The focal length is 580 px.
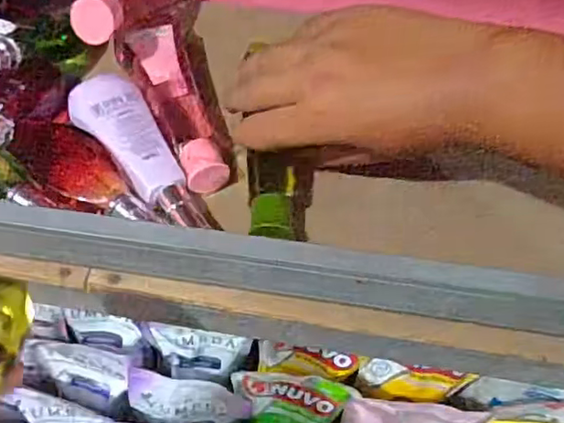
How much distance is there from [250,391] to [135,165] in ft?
1.085

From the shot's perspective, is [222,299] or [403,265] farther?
[222,299]

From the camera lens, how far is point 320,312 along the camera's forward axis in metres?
0.369

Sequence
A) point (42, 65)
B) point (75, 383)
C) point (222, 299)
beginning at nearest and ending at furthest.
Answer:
1. point (222, 299)
2. point (42, 65)
3. point (75, 383)

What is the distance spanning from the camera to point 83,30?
404 mm

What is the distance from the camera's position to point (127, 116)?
0.422m

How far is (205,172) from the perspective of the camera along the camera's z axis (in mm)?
408

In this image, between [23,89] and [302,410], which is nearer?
[23,89]

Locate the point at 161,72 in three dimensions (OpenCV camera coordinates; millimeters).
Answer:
(-94, -106, 446)

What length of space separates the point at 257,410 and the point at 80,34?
44.5 cm

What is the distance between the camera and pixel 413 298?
1.131 ft

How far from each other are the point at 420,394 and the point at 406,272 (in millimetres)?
412

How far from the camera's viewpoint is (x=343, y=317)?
36.7cm

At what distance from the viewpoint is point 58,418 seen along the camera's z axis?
0.588 m

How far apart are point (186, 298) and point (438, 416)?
1.193 feet

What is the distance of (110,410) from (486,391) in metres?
0.458

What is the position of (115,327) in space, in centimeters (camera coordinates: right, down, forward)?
(-20.2, 14.1, 67.1)

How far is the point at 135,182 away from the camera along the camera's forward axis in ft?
1.293

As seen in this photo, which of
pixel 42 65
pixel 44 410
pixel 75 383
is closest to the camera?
pixel 42 65

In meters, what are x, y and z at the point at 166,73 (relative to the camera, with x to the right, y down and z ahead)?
(-0.090, -0.106, 0.448)

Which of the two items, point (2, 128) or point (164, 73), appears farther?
point (164, 73)

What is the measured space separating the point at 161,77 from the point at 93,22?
0.065 meters
